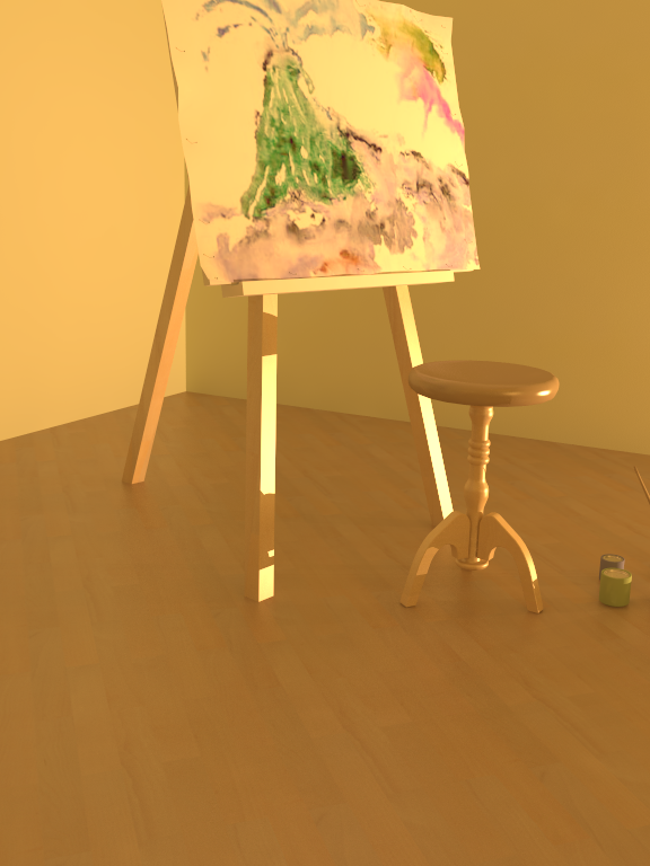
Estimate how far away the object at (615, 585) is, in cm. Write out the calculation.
Edge pixels: (615, 568), (615, 607)
Physical span ≈ 9.4 cm
Span in pixels = 607 − 568 = 39 px
Focal length ≈ 1000 px
Distance = focal length × physical span / span in pixels = 1000 × 9.4 / 39 = 241.0 cm
